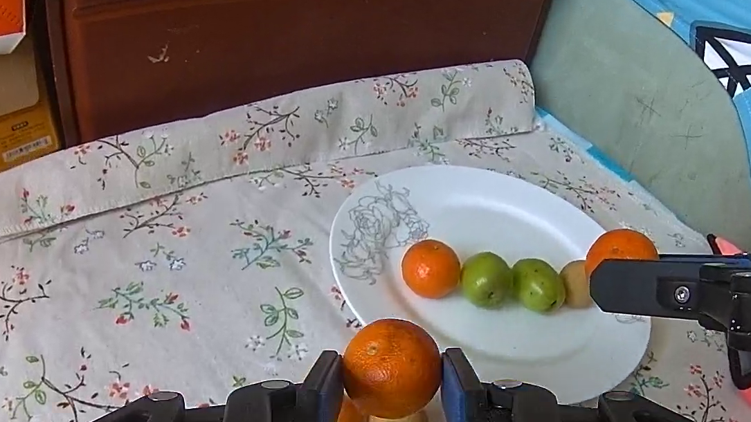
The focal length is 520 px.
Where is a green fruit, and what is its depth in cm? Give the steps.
Location: (485, 277)
Edge pixels: (486, 252), (486, 307)
Apparent size = 307 - 252 = 55 px
Physical size ≈ 3.0 cm
Distance = focal length × physical size / apparent size = 520 × 3.0 / 55 = 28.4 cm
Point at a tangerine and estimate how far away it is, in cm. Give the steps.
Location: (389, 364)
Edge pixels: (392, 319), (392, 418)
Apparent size = 418 - 319 = 99 px
Physical size ≈ 2.9 cm
Distance = focal length × physical size / apparent size = 520 × 2.9 / 99 = 15.2 cm
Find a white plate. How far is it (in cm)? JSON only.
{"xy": [577, 354], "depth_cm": 27.0}
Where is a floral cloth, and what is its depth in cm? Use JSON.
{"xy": [104, 273], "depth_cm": 26.2}
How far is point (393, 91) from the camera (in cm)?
40.2
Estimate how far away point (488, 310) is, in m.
0.288
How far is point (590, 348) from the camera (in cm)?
27.4
